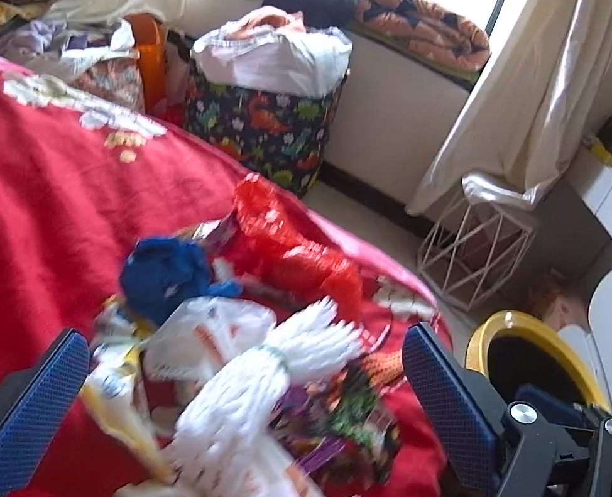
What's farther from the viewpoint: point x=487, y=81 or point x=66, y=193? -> The farther one is point x=487, y=81.
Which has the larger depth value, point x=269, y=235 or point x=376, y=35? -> Point x=376, y=35 is more distant.
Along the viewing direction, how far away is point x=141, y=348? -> 19.9 cm from the camera.
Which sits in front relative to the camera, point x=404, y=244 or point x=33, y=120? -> Point x=33, y=120 sits closer.
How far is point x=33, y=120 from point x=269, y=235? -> It's about 31.3 cm.
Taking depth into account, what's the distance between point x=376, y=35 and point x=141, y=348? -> I'd say 144.5 cm.
